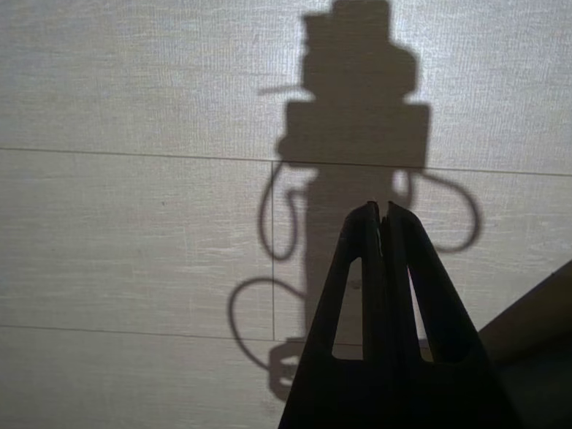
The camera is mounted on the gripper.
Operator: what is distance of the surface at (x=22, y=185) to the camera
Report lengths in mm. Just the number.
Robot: 498
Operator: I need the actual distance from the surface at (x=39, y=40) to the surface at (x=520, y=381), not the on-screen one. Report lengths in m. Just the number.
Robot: 0.539
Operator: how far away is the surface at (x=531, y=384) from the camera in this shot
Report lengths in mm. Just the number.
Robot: 404
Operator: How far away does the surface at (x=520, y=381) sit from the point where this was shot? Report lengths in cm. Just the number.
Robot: 42.2
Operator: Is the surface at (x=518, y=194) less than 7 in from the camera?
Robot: No.
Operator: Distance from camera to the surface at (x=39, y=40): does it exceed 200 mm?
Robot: Yes.
